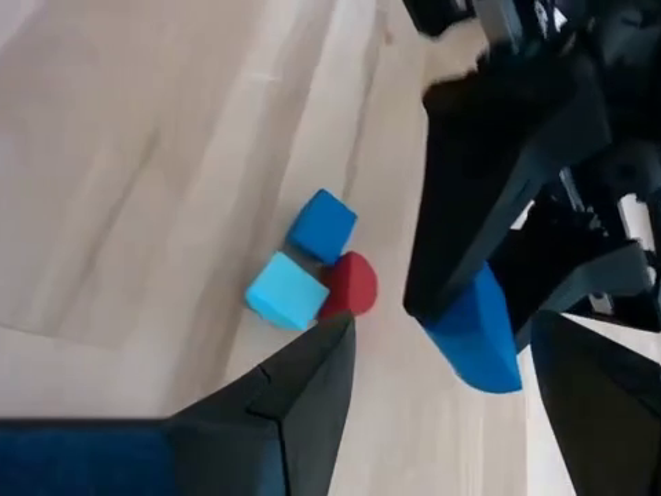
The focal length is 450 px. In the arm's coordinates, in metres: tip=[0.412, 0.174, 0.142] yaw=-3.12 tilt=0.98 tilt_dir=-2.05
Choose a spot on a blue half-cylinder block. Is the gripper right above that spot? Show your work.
Blue half-cylinder block: pixel (470, 332)
Spot straight below the gripper: (241, 398)
Gap right in the image ≈ 0.017 m
Gap up in the image ≈ 0.002 m
Image right, in the arm's axes = (cos(yaw), sin(yaw)) = (cos(-3.12), sin(-3.12)) = (-1.000, -0.022)
Image up, in the arm's axes = (-sin(yaw), cos(yaw)) = (0.022, -1.000)
Move = gap right × image right + gap up × image up = 0.017 × (-1.000, -0.022) + 0.002 × (0.022, -1.000) = (-0.017, -0.002) m
New position = tip + move = (0.412, 0.174) + (-0.017, -0.002) = (0.395, 0.172) m
Distance to move = √((-0.017)² + (-0.002)²) = 0.017 m
Lined up (within 0.02 m)? 0.017 < 0.02, so yes
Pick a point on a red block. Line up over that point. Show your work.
Red block: pixel (350, 277)
Spot straight below the gripper: (241, 398)
Gap right in the image ≈ 0.044 m
Gap up in the image ≈ 0.066 m
Image right, in the arm's axes = (cos(yaw), sin(yaw)) = (cos(-3.12), sin(-3.12)) = (-1.000, -0.022)
Image up, in the arm's axes = (-sin(yaw), cos(yaw)) = (0.022, -1.000)
Move = gap right × image right + gap up × image up = 0.044 × (-1.000, -0.022) + 0.066 × (0.022, -1.000) = (-0.043, -0.067) m
New position = tip + move = (0.412, 0.174) + (-0.043, -0.067) = (0.369, 0.107) m
Distance to move = √((-0.043)² + (-0.067)²) = 0.080 m
Lined up already (within 0.02 m)? 0.080 ≥ 0.02, so no
